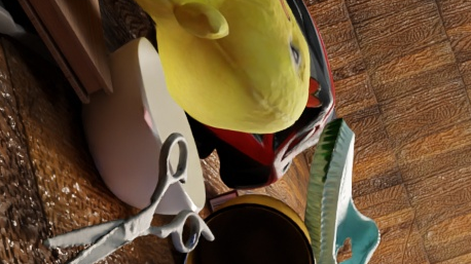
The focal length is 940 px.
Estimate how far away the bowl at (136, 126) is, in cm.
60.1
